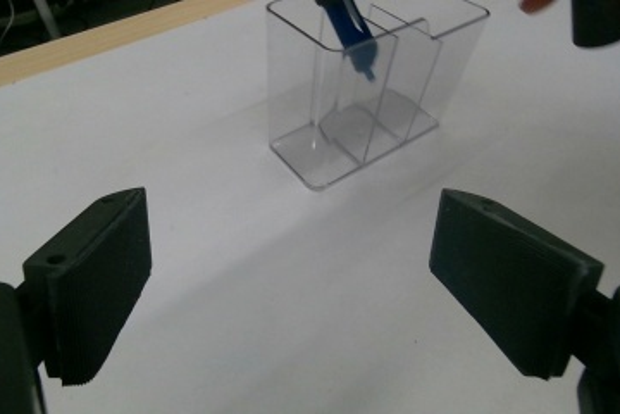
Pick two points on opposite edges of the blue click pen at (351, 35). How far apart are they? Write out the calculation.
Real size: about 1.5 cm
Endpoints: (341, 42), (367, 27)
Size in pixels = sqrt((367 - 341)^2 + (42 - 27)^2) = 30 px
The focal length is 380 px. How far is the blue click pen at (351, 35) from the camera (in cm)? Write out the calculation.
Depth = focal length * real size / size in pixels = 380 * 1.5 / 30 = 19.0 cm
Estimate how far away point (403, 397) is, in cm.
17.6
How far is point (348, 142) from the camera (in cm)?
23.5
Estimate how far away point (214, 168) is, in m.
0.268
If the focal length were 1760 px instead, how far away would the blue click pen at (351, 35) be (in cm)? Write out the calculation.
Depth = focal length * real size / size in pixels = 1760 * 1.5 / 30 = 88.0 cm
